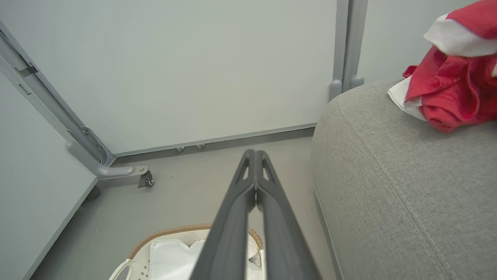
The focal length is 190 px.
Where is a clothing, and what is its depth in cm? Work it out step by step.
Position in the image: (450, 93)
Edges: (442, 15), (442, 131)
Size in pixels = 131 - 15 = 116 px
Actual size ~ 12.9 cm
Distance = focal length * actual size / size in pixels = 190 * 12.9 / 116 = 21.1 cm
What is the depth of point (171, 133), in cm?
79.0
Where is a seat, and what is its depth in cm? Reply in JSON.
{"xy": [407, 175], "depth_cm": 21.0}
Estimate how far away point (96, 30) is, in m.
0.541
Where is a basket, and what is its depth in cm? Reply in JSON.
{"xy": [175, 230], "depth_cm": 44.5}
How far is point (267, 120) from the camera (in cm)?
73.7
